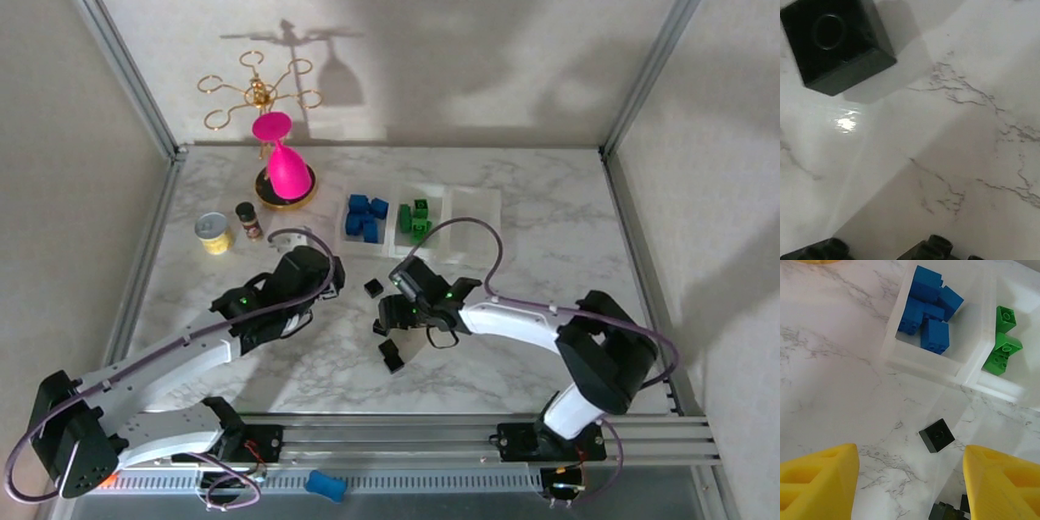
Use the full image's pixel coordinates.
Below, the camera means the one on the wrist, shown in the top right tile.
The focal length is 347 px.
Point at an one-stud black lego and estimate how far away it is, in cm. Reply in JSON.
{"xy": [836, 31], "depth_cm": 12.2}
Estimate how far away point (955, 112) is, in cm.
13.4
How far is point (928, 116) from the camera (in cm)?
13.7
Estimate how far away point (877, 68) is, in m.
0.132
